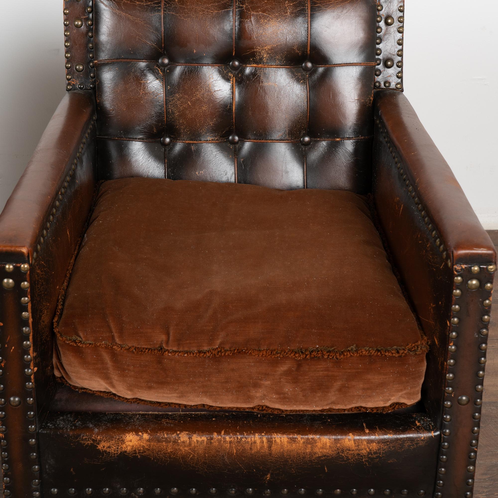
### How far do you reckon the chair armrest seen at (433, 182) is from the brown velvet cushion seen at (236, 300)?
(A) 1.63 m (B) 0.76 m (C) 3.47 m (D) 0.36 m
D

